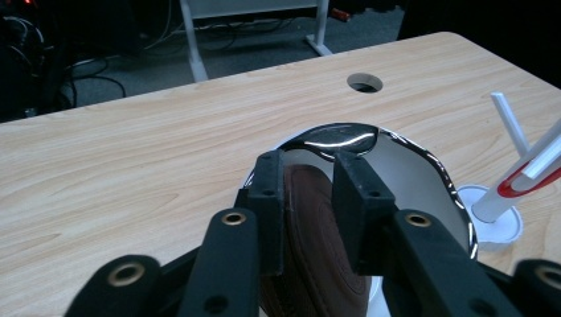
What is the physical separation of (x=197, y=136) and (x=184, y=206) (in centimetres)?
9.1

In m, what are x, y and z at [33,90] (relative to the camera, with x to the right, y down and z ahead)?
(-1.035, -0.287, 1.193)

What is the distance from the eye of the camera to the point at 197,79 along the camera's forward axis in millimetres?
1516

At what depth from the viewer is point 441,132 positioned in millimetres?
339

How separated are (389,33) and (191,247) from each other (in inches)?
88.35

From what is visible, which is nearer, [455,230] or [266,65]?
[455,230]

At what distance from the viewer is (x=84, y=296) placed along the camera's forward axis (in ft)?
0.170

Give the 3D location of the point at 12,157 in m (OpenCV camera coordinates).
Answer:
(-0.275, -0.001, 0.292)

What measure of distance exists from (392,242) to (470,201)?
9.39 inches

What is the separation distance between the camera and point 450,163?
12.04 inches

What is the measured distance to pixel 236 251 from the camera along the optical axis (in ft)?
0.193

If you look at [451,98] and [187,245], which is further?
[451,98]

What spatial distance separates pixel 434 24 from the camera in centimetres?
119.2

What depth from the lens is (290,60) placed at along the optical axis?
1.729 m

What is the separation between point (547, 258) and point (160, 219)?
32.8 centimetres

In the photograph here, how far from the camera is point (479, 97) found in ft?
1.273

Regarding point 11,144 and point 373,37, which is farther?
point 373,37
